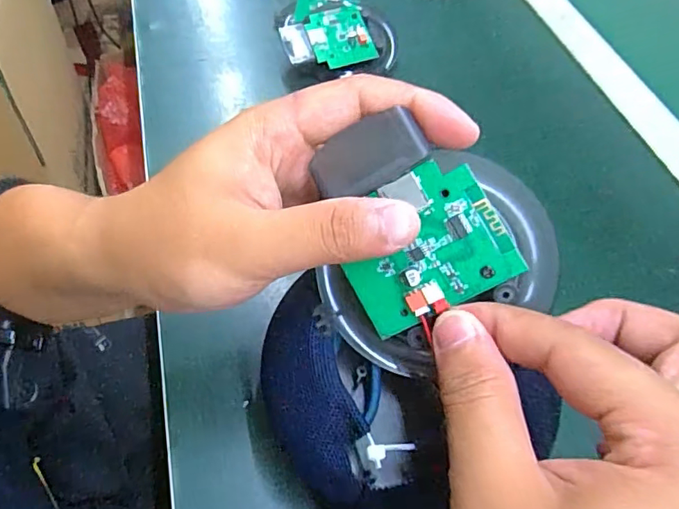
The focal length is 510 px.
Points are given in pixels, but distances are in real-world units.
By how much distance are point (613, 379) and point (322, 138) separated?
0.126 m

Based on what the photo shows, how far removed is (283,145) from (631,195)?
0.373 metres

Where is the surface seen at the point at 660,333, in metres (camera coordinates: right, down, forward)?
(0.105, 0.026, 0.189)

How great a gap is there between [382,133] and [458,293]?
0.223ft

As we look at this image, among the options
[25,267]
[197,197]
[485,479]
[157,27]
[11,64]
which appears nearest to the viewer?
[485,479]

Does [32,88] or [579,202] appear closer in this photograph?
[579,202]

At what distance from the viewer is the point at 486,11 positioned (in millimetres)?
547

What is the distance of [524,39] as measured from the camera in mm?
523

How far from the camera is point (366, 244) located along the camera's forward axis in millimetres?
194

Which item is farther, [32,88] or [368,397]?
[32,88]

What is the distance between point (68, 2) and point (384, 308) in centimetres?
98.3

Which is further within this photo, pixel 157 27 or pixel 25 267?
pixel 157 27

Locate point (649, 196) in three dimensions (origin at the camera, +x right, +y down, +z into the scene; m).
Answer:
(0.248, -0.047, 0.460)

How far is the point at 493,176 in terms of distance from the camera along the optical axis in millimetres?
213

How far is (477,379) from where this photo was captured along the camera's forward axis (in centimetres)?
17.4

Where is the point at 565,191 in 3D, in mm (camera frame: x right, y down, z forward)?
(201, -58, 501)

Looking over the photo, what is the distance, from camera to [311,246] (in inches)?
7.47

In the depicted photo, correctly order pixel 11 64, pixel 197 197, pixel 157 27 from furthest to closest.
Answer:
pixel 11 64
pixel 157 27
pixel 197 197

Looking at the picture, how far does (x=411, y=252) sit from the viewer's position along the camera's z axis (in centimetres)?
20.6

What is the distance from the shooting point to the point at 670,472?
135 millimetres

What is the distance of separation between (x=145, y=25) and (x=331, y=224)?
0.417m

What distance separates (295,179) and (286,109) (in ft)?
0.095

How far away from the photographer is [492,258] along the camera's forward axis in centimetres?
20.2
